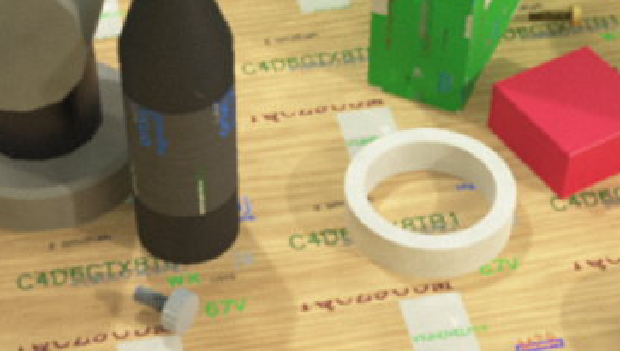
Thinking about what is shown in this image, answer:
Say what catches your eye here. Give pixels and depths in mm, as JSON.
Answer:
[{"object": "box", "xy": [574, 120], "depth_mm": 842}]

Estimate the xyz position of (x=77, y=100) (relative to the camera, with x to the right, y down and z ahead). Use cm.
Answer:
(-13.1, -4.2, 80.2)

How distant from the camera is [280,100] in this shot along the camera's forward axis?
0.908 meters

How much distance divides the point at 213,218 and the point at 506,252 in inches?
6.62

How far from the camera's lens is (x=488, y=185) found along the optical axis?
2.750ft

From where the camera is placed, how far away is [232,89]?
0.743 metres

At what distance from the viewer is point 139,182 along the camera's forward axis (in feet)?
2.545

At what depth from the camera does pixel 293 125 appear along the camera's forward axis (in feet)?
2.924

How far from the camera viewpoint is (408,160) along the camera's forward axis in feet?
2.812

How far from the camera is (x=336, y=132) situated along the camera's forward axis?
0.887 m

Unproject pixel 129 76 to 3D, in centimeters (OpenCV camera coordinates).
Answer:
(-9.1, -5.0, 72.2)

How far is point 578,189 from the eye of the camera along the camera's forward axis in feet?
2.786
